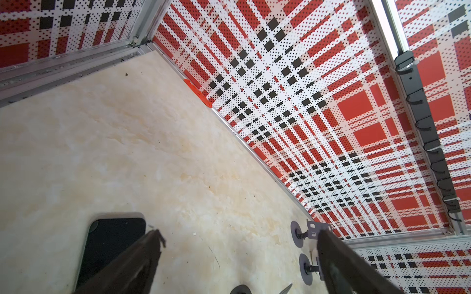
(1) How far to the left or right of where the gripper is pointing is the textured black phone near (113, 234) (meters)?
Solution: 0.176 meters left.
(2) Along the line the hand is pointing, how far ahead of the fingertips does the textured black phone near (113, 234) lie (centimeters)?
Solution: 9.7 centimeters.
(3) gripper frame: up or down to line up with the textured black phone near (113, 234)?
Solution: Down.
